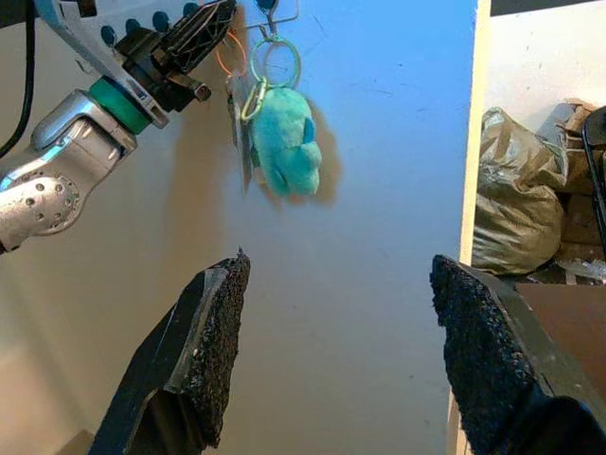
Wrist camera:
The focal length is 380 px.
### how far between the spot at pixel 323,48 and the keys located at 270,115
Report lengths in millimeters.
~68 millimetres

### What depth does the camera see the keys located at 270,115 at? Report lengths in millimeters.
~323 millimetres

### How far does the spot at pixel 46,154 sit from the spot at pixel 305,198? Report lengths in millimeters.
~207 millimetres

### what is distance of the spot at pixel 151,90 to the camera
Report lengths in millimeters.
~290 millimetres

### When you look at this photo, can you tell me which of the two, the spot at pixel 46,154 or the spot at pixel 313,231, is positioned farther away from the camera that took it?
the spot at pixel 313,231

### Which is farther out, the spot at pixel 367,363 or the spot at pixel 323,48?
the spot at pixel 367,363

